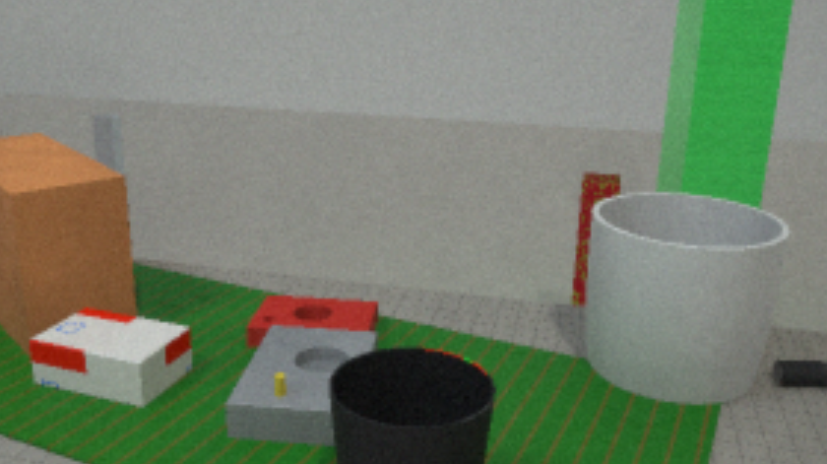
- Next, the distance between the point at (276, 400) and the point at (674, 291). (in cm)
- approximately 20 centimetres
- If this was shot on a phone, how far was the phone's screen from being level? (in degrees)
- approximately 71°
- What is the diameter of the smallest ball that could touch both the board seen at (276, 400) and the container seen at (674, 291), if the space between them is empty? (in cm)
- approximately 12 centimetres
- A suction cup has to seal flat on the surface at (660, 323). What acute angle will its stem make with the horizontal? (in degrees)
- approximately 3°
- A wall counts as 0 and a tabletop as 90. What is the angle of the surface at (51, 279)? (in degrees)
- approximately 0°
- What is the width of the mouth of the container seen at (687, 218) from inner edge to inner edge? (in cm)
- approximately 9 centimetres
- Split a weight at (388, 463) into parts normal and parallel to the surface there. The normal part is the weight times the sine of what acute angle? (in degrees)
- approximately 5°
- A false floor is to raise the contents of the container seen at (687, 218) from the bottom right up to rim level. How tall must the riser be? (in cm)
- approximately 8 centimetres
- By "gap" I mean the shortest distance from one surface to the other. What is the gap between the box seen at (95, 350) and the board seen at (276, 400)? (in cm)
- approximately 4 centimetres
